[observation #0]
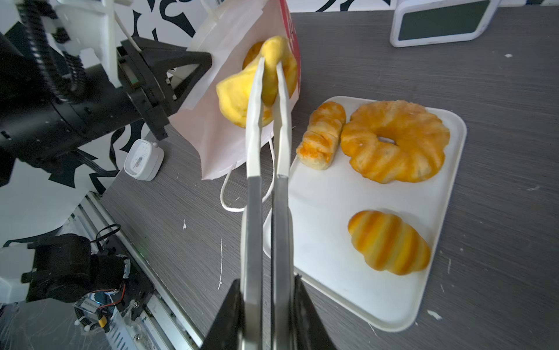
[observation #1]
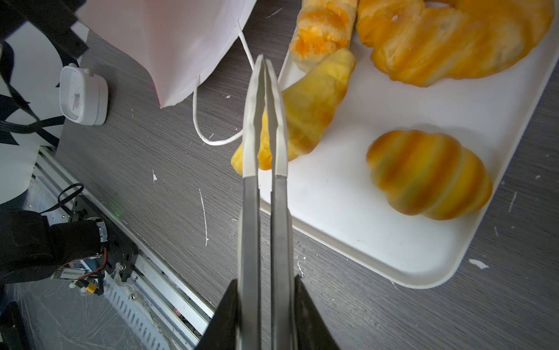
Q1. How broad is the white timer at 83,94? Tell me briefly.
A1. 9.8 cm wide.

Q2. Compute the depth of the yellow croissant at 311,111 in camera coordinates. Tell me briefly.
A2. Estimated at 16.9 cm.

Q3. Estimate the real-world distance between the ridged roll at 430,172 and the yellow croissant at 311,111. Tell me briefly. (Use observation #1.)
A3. Somewhere around 10.0 cm.

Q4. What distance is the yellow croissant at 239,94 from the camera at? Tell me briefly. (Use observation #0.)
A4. Maybe 13.4 cm.

